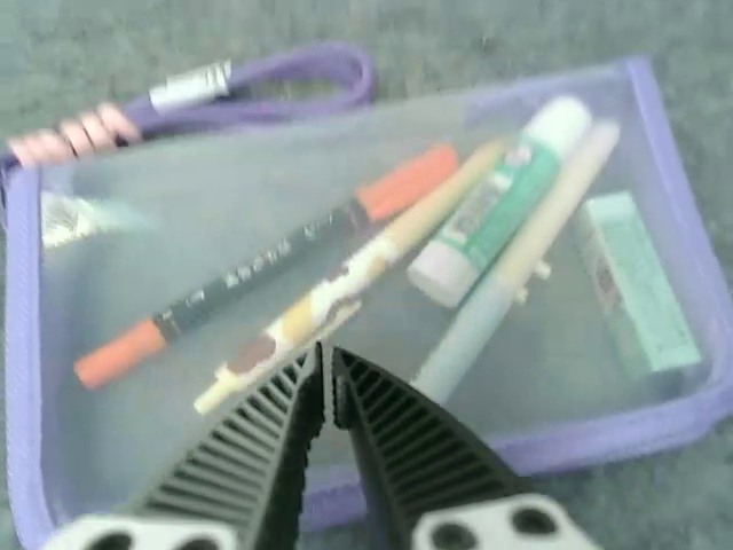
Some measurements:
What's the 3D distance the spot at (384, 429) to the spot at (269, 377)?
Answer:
~2.9 cm
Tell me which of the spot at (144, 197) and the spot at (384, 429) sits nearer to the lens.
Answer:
the spot at (384, 429)
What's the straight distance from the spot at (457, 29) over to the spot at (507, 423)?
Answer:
~16.6 cm
